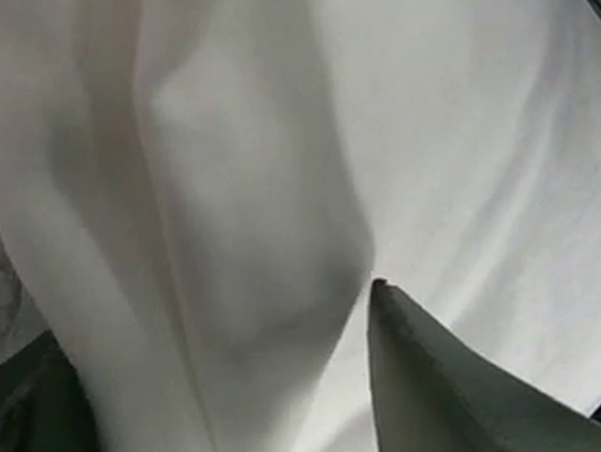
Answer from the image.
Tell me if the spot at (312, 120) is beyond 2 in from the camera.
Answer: yep
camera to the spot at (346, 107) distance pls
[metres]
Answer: I'd estimate 0.139 m.
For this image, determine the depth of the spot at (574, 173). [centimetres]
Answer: Roughly 20.6 cm.
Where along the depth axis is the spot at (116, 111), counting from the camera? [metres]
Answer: Depth: 0.106 m.
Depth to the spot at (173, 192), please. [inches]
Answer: Approximately 4.5 in.
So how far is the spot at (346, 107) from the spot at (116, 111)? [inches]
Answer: 1.8 in
